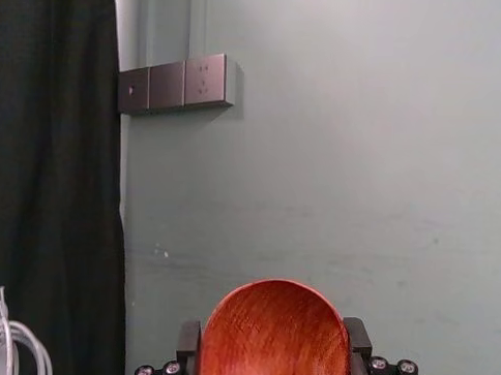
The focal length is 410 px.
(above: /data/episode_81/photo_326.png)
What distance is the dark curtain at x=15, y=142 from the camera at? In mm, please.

738 mm

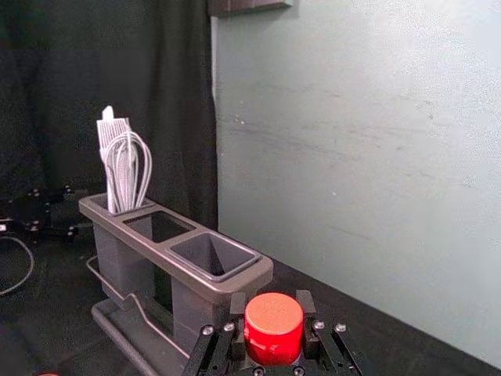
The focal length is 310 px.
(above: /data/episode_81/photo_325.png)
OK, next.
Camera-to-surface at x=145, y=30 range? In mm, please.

823 mm

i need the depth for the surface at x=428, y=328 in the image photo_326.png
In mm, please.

594 mm

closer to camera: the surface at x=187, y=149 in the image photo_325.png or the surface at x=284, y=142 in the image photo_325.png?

The surface at x=284, y=142 in the image photo_325.png

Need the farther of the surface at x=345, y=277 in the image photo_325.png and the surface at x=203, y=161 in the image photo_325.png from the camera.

The surface at x=203, y=161 in the image photo_325.png

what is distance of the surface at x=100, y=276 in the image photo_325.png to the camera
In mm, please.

342 mm

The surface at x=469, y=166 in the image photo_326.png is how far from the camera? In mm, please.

575 mm

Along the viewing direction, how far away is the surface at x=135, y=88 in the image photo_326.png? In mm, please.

822 mm

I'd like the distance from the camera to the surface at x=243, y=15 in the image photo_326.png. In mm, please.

750 mm

